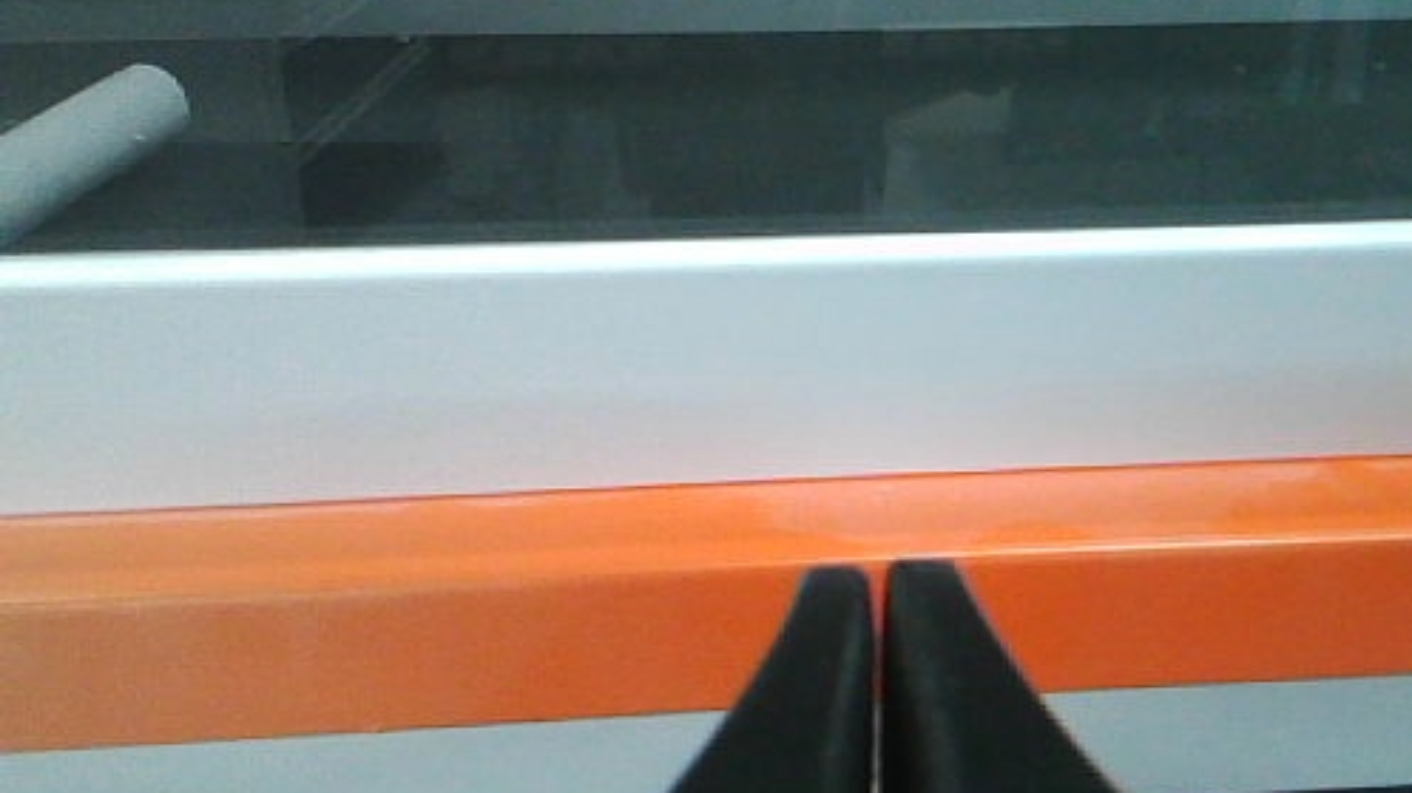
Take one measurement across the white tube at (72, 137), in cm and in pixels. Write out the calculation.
Real size ≈ 3.6 cm
Endpoints: (52, 105), (99, 180)
Apparent size = √((99 - 52)² + (180 - 105)²) = 89 px
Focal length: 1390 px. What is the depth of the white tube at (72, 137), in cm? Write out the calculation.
Distance = focal length · real size / apparent size = 1390 · 3.6 / 89 = 56.2 cm
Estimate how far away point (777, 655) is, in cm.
9.8
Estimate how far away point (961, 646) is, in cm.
9.8
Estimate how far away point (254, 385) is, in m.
0.193
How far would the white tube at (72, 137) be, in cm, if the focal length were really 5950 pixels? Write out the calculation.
Distance = focal length · real size / apparent size = 5950 · 3.6 / 89 = 240.7 cm
